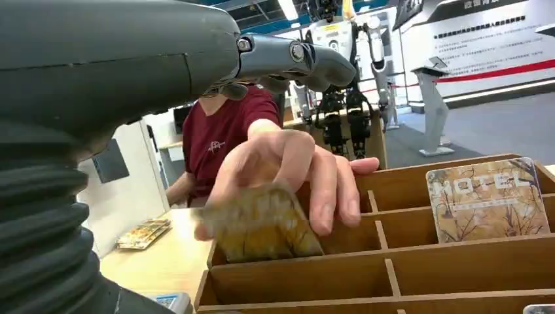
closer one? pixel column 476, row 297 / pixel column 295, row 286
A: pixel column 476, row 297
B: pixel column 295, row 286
A

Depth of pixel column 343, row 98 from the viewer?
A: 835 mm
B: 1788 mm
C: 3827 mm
B

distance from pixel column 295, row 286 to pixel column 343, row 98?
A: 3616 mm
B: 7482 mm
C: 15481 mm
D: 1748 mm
D

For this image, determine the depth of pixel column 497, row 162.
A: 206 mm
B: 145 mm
B

